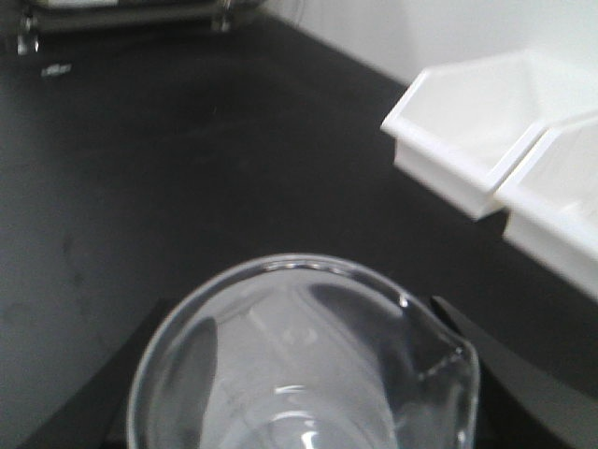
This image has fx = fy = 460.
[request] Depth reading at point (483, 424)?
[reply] 8.5 cm
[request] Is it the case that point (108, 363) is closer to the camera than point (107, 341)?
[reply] yes
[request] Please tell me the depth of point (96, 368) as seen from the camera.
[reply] 33.8 cm
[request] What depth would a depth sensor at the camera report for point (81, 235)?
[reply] 44.7 cm
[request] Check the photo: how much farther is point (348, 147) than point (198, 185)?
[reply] 9.4 cm
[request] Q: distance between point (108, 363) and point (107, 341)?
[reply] 29.5 cm
